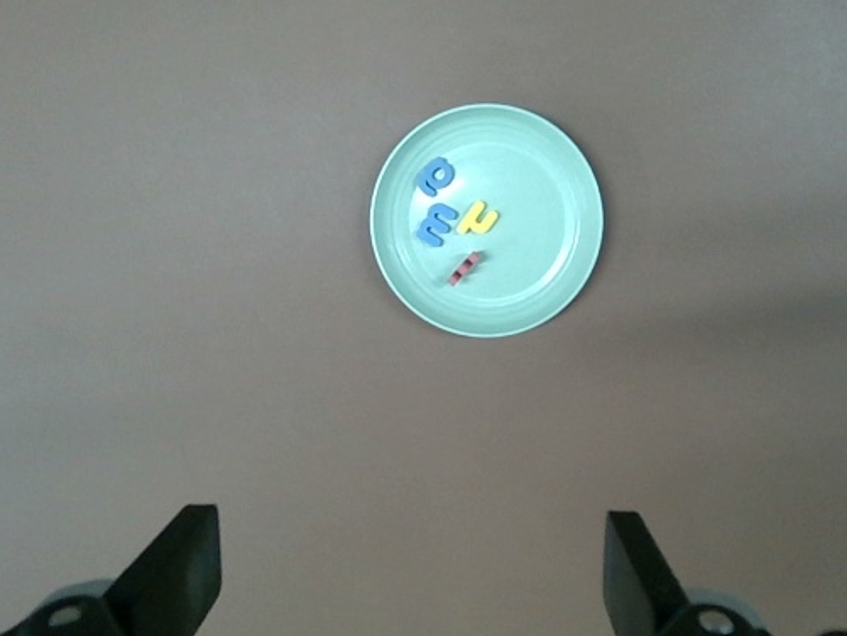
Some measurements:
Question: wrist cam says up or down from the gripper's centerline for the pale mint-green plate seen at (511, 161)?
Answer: up

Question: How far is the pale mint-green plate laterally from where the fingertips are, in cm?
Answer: 5.9 cm to the right

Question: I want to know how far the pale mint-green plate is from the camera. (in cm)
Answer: approximately 57.1 cm

